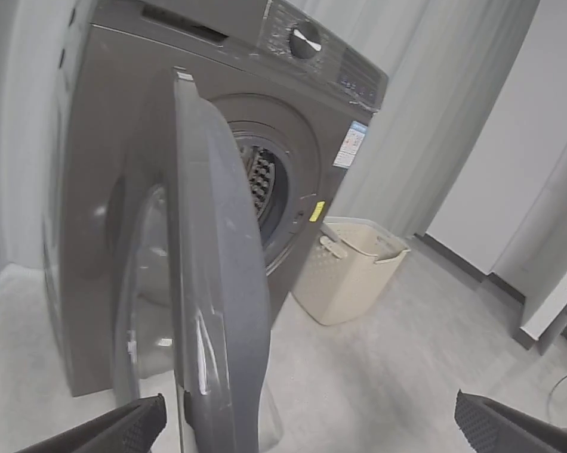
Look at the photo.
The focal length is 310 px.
does the camera sit more than 2 meters from pixel (495, 275)
(Y/N)
Y
does the camera sit more than 3.8 meters from pixel (478, 275)
(Y/N)
N
does the camera sit more than 0.8 meters from pixel (300, 12)
(Y/N)
N
does the camera sit more than 0.3 meters from pixel (25, 281)
(Y/N)
Y
does the camera sit more than 0.33 meters from pixel (317, 100)
(Y/N)
Y
does the camera sit more than 0.6 meters from pixel (369, 232)
(Y/N)
Y
